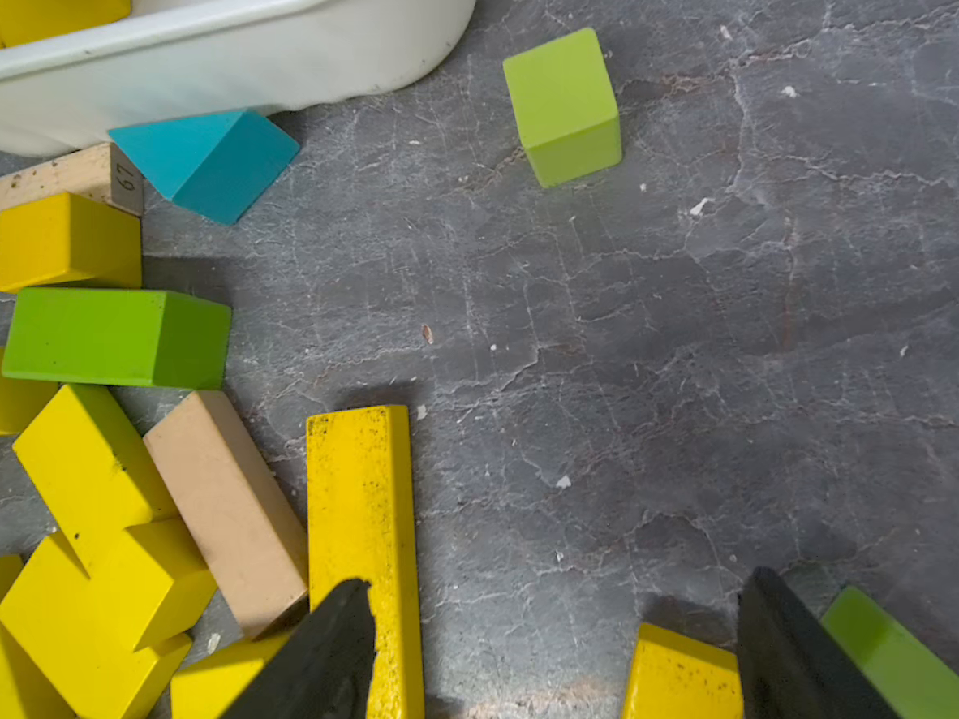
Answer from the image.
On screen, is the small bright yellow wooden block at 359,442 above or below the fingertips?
In the camera image, the small bright yellow wooden block at 359,442 is above the fingertips.
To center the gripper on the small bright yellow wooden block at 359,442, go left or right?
For the small bright yellow wooden block at 359,442, it's left.
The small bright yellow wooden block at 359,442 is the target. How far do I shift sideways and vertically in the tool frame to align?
Aligning the claw with the small bright yellow wooden block at 359,442 in the end effector's frame takes 6.1cm left and 2.5cm down.
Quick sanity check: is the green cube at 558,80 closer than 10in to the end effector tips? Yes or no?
yes
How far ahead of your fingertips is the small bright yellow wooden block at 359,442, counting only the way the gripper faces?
Around 7.5cm forward.
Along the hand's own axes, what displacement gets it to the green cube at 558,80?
In the gripper frame, the offset from the fingertips to the green cube at 558,80 is 0.2cm right, 7.2cm up and 11.5cm forward.
